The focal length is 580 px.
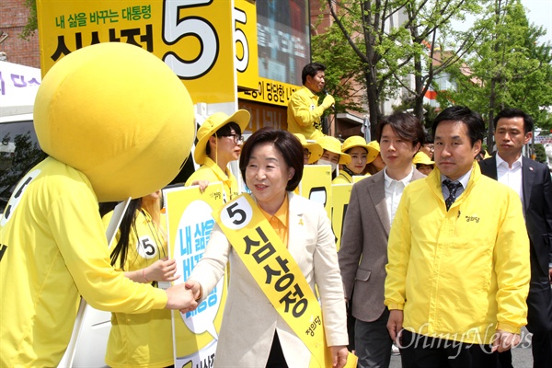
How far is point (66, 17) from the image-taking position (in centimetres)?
540

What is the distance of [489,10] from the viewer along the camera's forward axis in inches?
662

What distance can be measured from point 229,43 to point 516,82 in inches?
897

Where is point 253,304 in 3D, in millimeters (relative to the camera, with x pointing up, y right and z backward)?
(-533, -100, -2578)

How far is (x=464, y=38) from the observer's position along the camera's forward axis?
16391 mm

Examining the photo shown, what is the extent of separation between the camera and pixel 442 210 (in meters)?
3.02

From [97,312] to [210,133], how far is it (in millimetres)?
1387

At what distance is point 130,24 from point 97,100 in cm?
345

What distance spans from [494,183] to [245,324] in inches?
59.4

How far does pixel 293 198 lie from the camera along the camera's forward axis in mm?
2779

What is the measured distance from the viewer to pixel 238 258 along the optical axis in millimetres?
2633

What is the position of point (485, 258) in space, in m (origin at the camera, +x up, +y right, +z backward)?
(-0.37, 1.04, -2.89)

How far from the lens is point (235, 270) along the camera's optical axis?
2652 mm

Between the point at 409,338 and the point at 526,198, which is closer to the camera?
the point at 409,338

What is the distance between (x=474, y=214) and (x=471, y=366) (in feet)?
2.49

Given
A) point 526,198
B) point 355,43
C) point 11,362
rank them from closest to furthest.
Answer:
point 11,362
point 526,198
point 355,43

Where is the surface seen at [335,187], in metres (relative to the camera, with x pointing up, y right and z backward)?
(-0.03, 0.55, -5.35)

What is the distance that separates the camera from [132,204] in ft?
9.78

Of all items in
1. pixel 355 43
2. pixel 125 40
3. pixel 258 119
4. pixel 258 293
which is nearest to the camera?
pixel 258 293

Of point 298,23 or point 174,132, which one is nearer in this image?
point 174,132

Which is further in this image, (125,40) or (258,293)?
(125,40)

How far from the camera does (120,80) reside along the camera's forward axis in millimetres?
1979

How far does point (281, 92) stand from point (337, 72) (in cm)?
857
